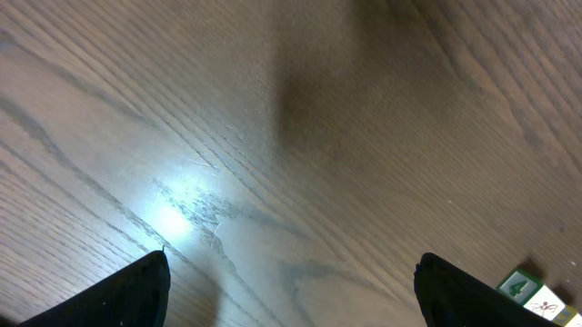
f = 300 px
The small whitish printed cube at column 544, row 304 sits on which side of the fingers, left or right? right
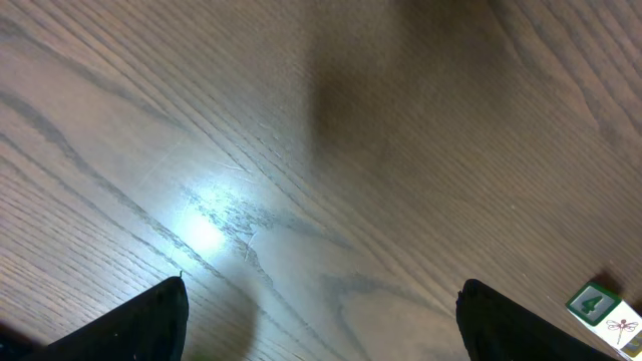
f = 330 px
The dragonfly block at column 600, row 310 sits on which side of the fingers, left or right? right
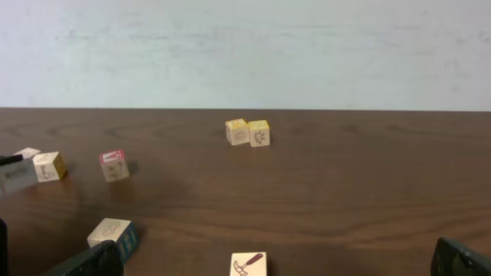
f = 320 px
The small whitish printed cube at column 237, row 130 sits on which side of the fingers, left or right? left
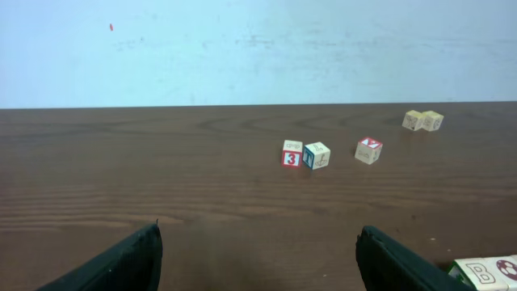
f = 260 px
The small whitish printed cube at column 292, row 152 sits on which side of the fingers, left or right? right
